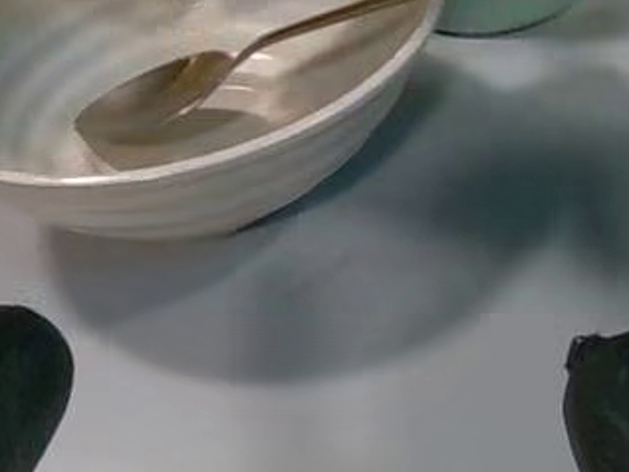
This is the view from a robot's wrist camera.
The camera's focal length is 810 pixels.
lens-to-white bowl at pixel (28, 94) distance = 27.9 cm
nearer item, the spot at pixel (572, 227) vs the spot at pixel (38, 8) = the spot at pixel (572, 227)
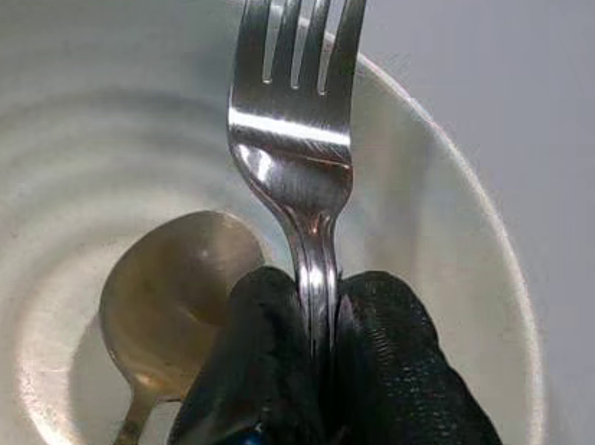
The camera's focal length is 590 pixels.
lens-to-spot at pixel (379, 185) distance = 15.6 cm
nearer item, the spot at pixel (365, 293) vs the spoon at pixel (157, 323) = the spot at pixel (365, 293)
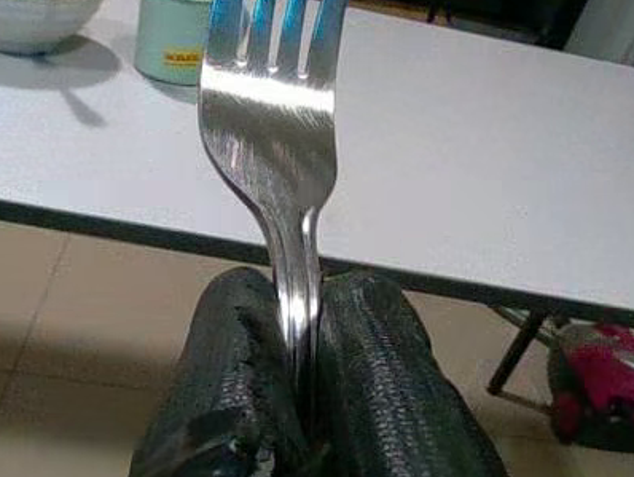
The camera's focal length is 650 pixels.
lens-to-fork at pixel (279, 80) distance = 11.7 cm
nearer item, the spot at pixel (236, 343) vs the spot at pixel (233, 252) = the spot at pixel (236, 343)
